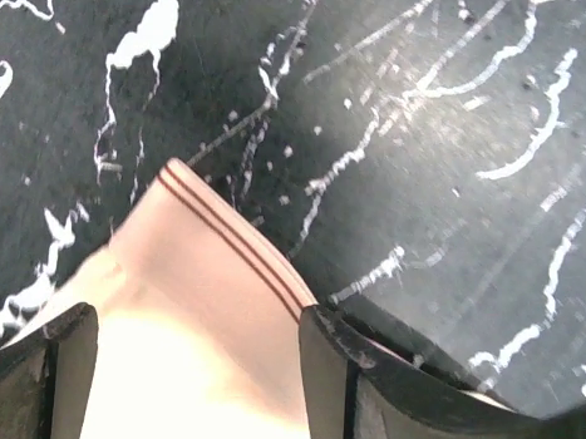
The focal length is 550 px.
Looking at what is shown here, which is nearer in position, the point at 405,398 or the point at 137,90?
the point at 405,398

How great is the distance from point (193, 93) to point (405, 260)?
0.08 meters

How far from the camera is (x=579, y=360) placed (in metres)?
0.18

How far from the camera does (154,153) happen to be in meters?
0.17

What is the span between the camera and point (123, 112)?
0.16m

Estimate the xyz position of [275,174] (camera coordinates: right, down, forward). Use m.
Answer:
(-0.006, -0.013, 0.168)

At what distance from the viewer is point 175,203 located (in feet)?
0.56

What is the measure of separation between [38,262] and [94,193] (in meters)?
0.03

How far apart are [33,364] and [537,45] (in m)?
0.15

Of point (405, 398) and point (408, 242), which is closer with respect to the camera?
point (405, 398)

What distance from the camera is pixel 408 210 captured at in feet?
0.56

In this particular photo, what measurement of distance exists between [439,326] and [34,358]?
0.12 m

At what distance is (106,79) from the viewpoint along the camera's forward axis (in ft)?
0.53

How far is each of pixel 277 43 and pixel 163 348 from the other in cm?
10.4

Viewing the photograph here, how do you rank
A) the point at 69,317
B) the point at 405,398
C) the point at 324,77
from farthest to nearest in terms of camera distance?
the point at 324,77 → the point at 69,317 → the point at 405,398

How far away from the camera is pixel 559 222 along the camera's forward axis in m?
0.17

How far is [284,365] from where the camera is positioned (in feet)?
0.59

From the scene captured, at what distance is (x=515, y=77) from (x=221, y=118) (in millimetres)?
83

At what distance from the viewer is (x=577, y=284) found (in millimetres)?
176

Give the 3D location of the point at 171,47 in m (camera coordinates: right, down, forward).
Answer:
(-0.036, -0.050, 0.159)

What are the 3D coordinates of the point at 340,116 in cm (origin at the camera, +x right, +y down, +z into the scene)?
(1.3, -3.0, 16.4)

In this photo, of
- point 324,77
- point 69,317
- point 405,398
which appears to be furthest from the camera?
point 324,77
